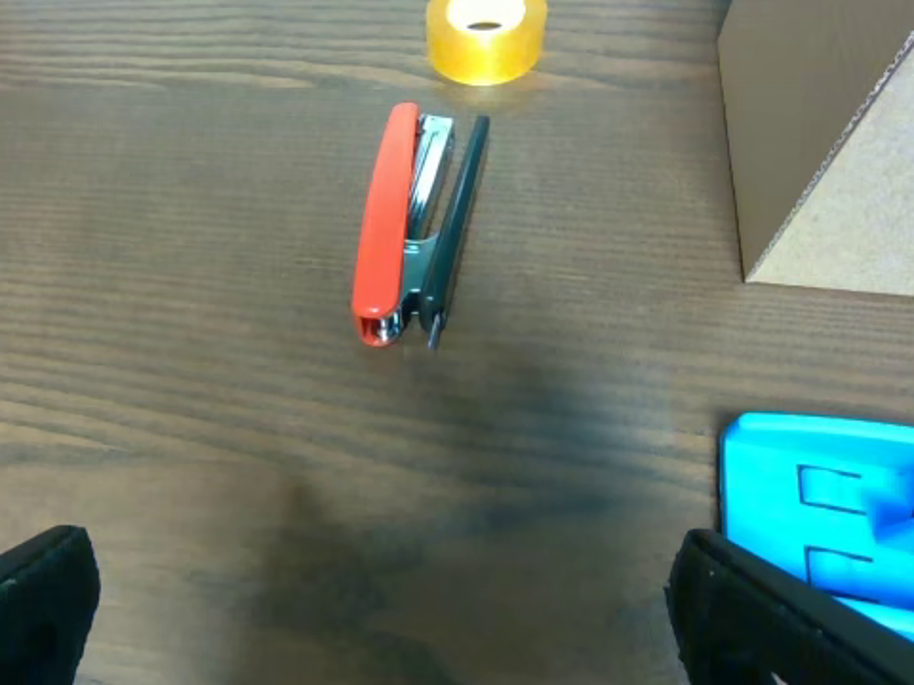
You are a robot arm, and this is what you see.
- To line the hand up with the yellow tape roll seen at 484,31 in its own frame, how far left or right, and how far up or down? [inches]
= right by 1.7, up by 3.0
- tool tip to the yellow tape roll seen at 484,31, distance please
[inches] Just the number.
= 9.2
